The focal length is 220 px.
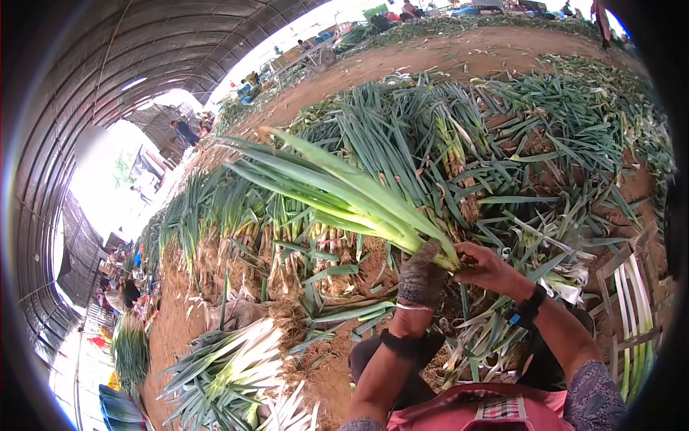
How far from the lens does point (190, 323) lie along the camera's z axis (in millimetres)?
1434

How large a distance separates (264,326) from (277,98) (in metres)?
4.474

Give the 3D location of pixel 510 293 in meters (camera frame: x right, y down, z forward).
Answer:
(0.255, 0.106, 0.262)

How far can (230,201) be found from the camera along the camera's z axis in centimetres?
142.0

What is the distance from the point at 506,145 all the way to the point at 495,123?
21.8cm

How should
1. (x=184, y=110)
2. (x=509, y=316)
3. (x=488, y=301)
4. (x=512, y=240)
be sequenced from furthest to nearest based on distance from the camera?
(x=184, y=110) → (x=512, y=240) → (x=488, y=301) → (x=509, y=316)

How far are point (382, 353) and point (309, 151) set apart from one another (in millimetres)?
345

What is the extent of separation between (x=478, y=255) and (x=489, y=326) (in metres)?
0.415

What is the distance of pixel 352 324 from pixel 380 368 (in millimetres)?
571

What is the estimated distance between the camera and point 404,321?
0.303m

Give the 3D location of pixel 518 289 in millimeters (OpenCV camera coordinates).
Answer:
(264, 99, 252)

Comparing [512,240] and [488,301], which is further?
[512,240]

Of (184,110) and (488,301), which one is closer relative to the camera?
(488,301)

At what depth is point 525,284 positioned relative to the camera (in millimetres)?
246

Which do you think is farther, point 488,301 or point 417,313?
point 488,301

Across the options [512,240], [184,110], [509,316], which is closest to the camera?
[509,316]

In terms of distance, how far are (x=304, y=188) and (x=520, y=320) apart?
48.0cm

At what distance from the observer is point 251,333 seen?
853 millimetres

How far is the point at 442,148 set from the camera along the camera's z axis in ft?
3.035

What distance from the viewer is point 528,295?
0.797ft

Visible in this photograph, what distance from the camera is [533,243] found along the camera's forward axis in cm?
55.9

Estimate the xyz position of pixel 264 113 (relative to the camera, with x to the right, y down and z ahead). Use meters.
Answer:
(-1.596, -2.142, 3.681)

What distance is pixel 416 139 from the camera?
1113 mm
